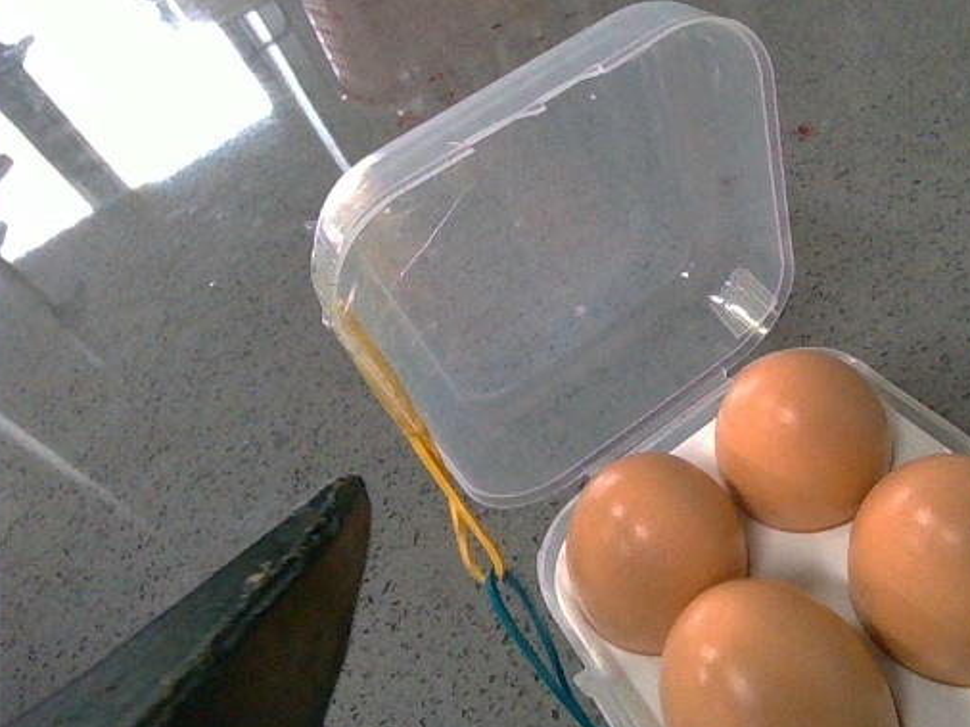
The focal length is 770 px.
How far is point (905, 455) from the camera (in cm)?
18.4
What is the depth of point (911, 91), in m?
0.36
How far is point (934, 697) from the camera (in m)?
0.14
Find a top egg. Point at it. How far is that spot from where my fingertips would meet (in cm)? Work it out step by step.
Where the fingertips would meet: pixel (658, 499), depth ≈ 10.0 cm
Top egg: pixel (802, 424), depth ≈ 17.4 cm
Forward = object depth - fingertip depth = 17.4 - 10.0 = 7.4 cm
Right of the fingertips ≈ 3.8 cm
Down from the fingertips ≈ 0.0 cm
Total distance = √(forward² + right² + down²) = √(7.4² + 3.8² + 0.0²) = 8.3 cm
